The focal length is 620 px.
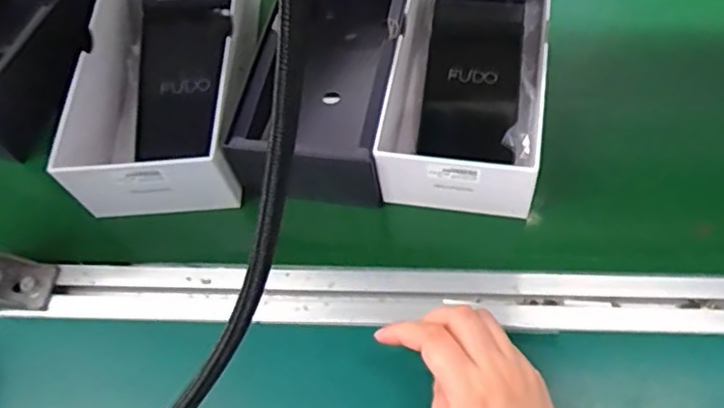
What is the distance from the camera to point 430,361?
1.200ft

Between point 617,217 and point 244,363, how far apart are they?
54.3 cm

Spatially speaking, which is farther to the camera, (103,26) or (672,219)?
(672,219)

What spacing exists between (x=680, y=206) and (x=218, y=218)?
1.878ft

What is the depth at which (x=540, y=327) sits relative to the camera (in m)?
0.439

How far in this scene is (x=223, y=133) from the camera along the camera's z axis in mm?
468

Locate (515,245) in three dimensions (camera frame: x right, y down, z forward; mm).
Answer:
(206, 54, 819)

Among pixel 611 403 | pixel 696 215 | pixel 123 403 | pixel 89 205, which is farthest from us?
pixel 696 215

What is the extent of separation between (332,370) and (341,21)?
32.2 centimetres

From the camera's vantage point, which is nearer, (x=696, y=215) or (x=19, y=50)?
(x=19, y=50)

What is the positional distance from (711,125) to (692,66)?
0.080 meters

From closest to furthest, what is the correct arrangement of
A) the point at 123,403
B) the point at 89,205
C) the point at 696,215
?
the point at 123,403, the point at 89,205, the point at 696,215

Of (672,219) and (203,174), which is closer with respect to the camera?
(203,174)

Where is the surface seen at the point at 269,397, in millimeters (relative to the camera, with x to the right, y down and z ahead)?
(-60, 129, 437)

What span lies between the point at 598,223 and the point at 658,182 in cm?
9.3

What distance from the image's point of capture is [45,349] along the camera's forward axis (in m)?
0.465

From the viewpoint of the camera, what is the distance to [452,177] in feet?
1.465

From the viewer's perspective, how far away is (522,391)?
0.374 meters

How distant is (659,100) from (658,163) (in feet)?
0.301

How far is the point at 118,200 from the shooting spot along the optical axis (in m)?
0.502

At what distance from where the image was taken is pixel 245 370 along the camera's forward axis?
44.8cm

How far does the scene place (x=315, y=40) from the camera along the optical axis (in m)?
0.588
